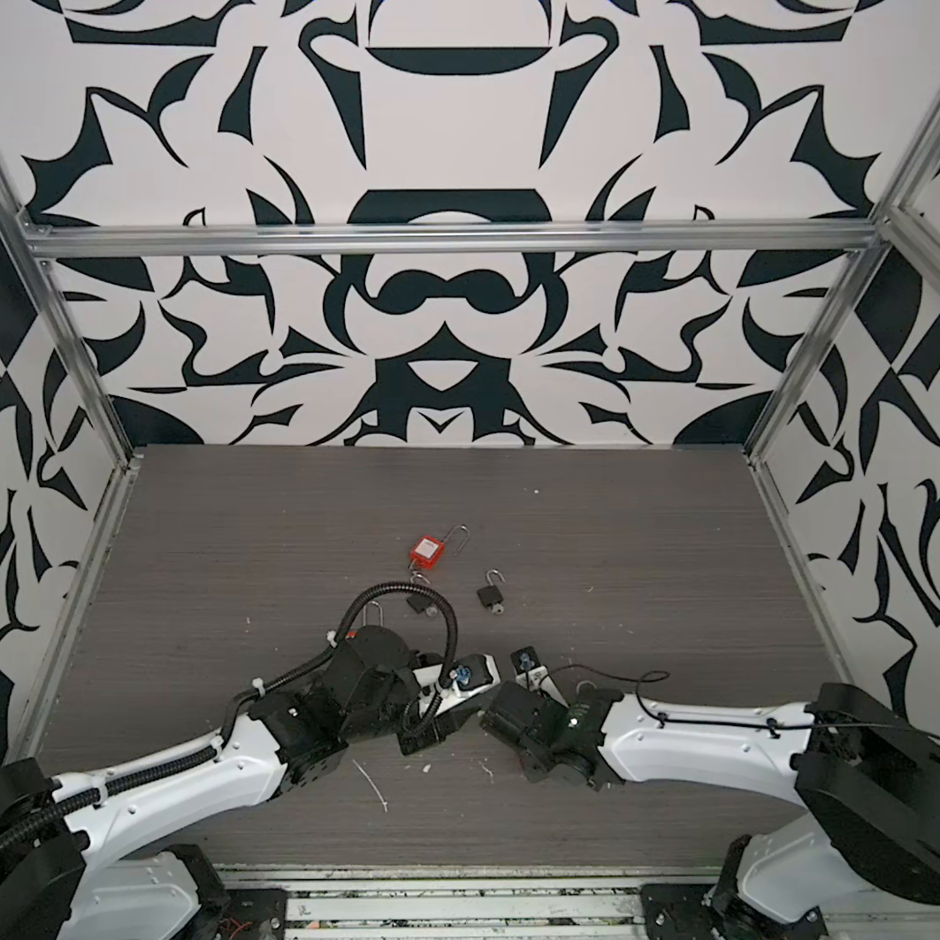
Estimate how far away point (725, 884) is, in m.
0.664
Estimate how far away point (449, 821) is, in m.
0.836
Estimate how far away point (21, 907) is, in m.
0.403
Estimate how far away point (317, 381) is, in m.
1.171
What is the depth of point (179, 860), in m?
0.655
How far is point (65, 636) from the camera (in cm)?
105.6
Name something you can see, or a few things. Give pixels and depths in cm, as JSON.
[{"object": "black padlock", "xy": [422, 600], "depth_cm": 103.3}, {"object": "red padlock", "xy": [425, 552], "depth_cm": 107.7}, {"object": "black padlock", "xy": [491, 595], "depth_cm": 104.4}]
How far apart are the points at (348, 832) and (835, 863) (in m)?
0.531
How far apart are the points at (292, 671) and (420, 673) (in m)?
0.144
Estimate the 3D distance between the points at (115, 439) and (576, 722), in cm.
98.8
